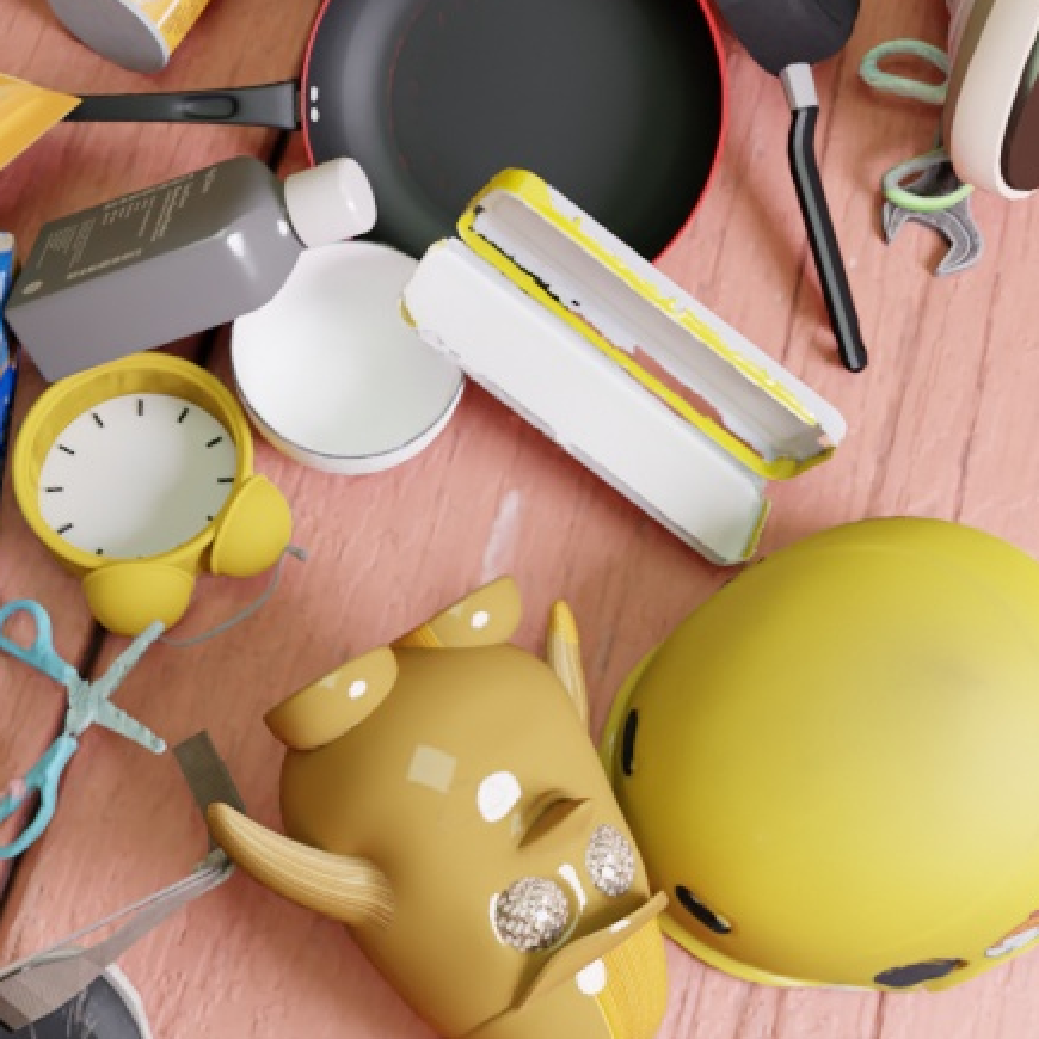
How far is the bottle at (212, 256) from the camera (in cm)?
104.2
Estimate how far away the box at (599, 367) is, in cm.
102.2
